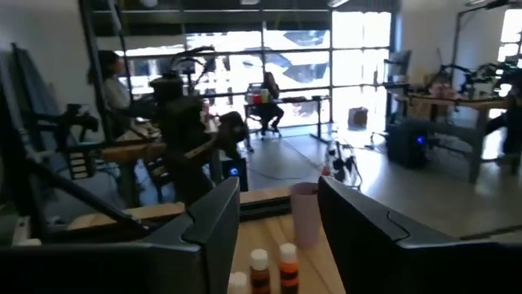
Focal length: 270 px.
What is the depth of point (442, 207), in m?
2.333
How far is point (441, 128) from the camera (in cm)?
303.2
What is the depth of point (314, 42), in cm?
463.0
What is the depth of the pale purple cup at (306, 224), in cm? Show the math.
Physical span ≈ 14.4 cm
Endpoints: (303, 183), (308, 247)
Apparent span = √((308 - 303)² + (247 - 183)²) = 64 px
Distance from the camera = focal length · physical span / apparent span = 270 · 14.4 / 64 = 60.8 cm
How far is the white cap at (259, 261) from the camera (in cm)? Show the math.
Physical span ≈ 3.1 cm
Endpoints: (259, 249), (259, 269)
Apparent span = 269 - 249 = 20 px
Distance from the camera = focal length · physical span / apparent span = 270 · 3.1 / 20 = 41.9 cm
